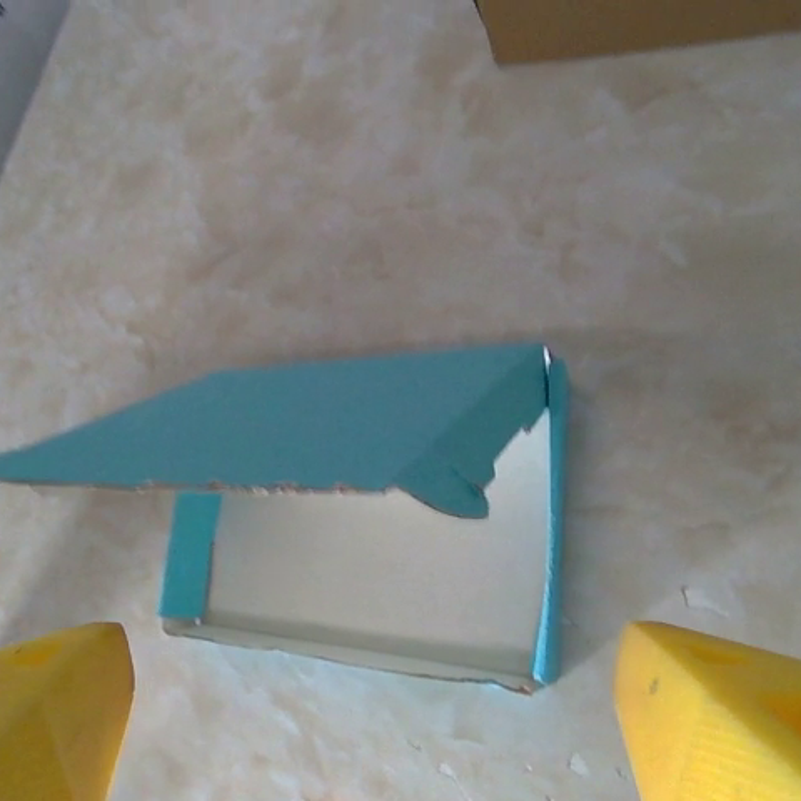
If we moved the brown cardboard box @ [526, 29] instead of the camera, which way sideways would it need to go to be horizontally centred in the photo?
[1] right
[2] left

[2] left

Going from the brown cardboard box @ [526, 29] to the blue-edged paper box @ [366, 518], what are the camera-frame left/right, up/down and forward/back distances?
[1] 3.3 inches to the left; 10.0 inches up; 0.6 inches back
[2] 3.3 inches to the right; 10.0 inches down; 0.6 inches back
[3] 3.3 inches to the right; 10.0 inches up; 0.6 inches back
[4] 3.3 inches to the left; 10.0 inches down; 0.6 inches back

[4] 3.3 inches to the left; 10.0 inches down; 0.6 inches back

